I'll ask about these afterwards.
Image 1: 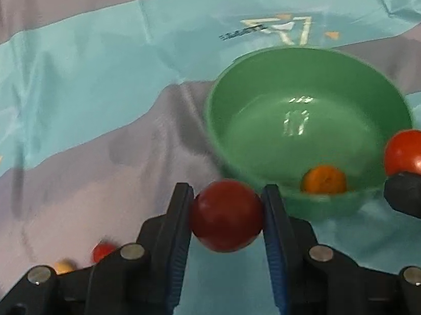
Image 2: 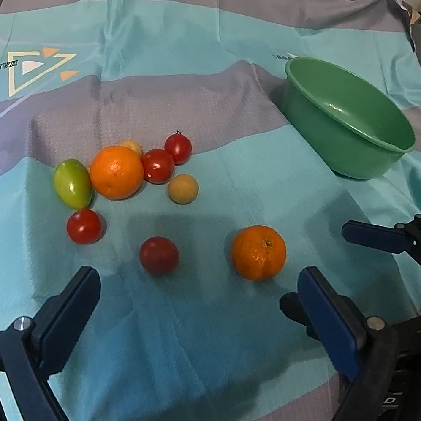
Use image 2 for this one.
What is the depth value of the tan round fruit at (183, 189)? About 21.5 cm.
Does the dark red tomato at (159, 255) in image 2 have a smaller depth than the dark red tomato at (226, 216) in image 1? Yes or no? No.
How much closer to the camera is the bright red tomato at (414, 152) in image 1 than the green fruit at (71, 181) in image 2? 7.8 cm.
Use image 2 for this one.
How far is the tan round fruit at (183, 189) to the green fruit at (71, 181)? About 9.3 cm.
